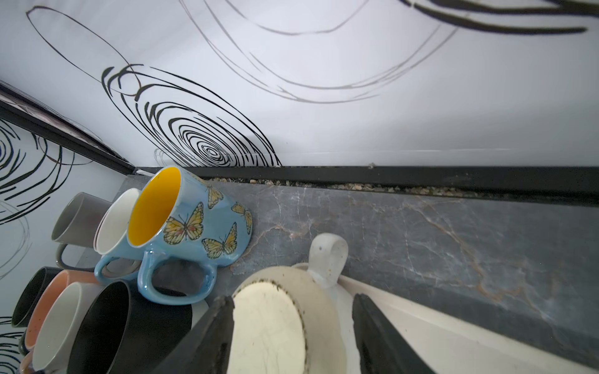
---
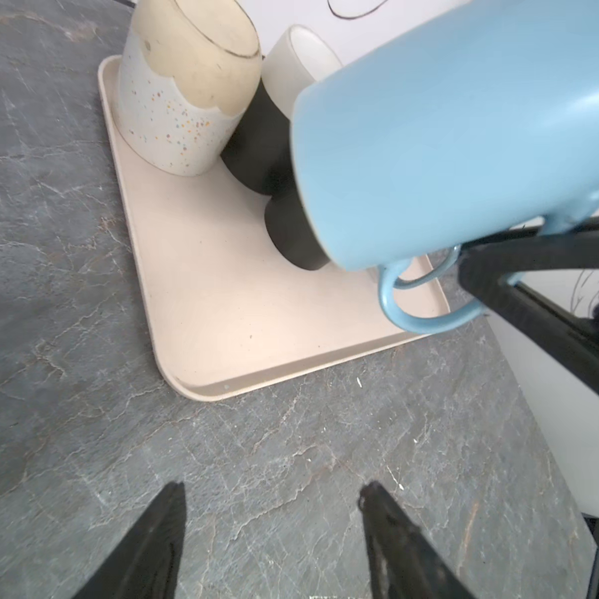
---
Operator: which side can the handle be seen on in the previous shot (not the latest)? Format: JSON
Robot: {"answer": "left"}
